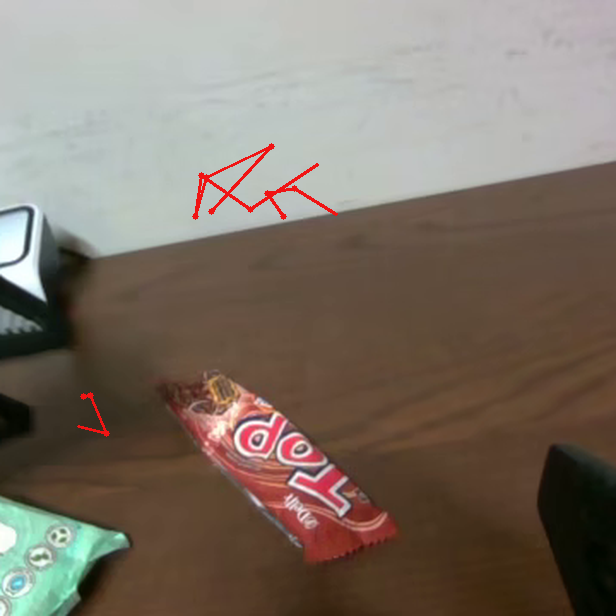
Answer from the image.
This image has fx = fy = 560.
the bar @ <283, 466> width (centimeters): 4
